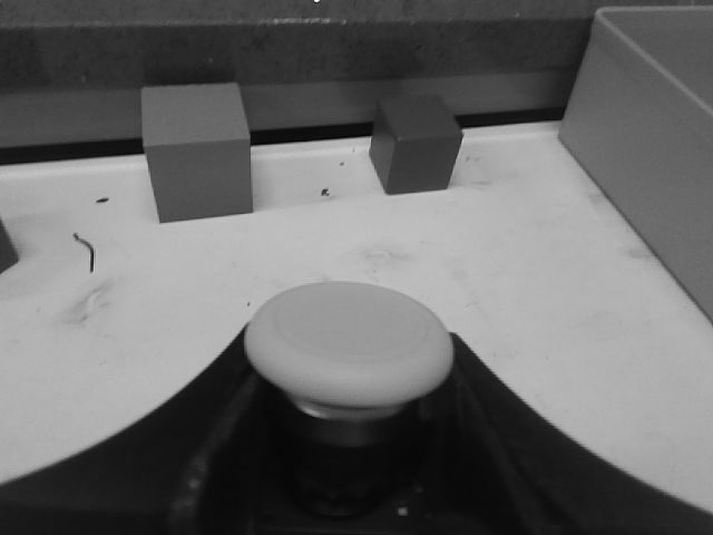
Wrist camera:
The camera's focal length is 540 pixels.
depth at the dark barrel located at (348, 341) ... 96 millimetres.
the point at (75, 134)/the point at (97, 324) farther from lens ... The point at (75, 134).
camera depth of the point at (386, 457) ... 93 millimetres.
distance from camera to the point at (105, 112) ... 366 millimetres.
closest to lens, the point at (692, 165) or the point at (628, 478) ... The point at (628, 478).
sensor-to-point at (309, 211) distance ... 370 millimetres.
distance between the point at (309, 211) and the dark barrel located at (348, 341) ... 278 millimetres.
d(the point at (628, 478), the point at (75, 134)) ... 397 millimetres.
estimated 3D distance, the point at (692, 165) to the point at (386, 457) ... 319 millimetres.
